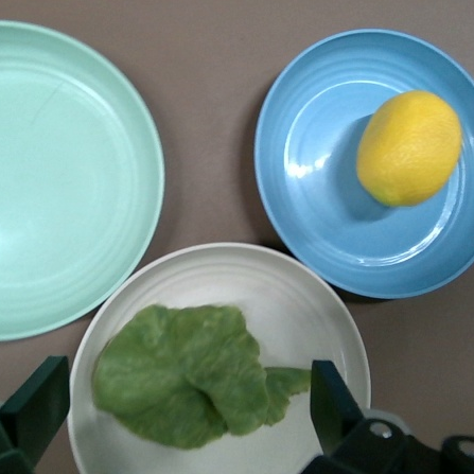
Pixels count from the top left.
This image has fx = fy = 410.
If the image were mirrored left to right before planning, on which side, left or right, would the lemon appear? left
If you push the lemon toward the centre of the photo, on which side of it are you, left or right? right
